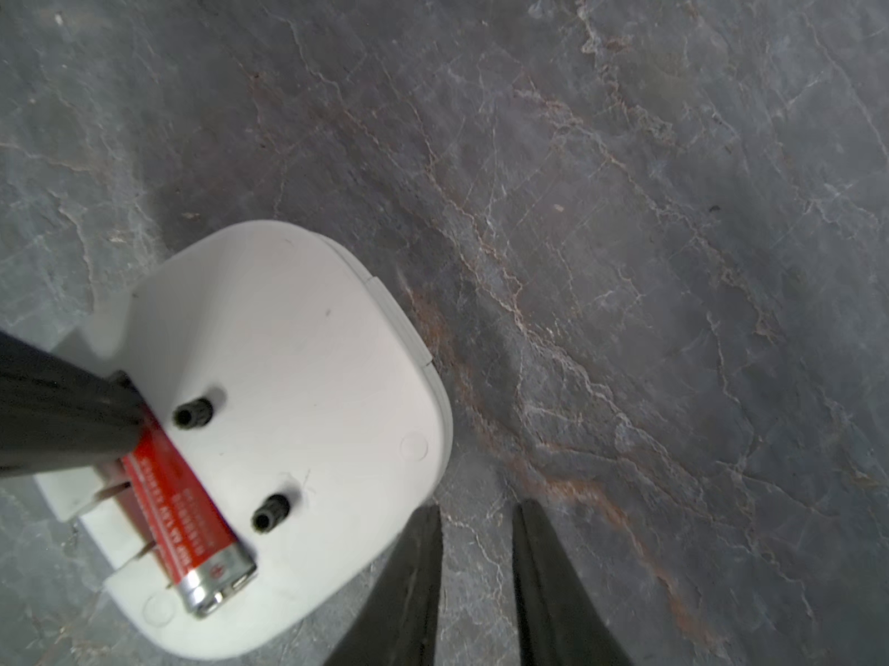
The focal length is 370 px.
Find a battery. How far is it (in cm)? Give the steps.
Position in the image: (209, 563)
Opposite edges: (130, 452), (228, 596)
Size in the image = sqrt((228 - 130)^2 + (596 - 452)^2) = 174 px
True size: about 4.1 cm
Depth = focal length * true size / size in the image = 370 * 4.1 / 174 = 8.7 cm
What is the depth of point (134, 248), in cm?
13.1
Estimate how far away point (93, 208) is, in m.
0.130
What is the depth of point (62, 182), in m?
0.130
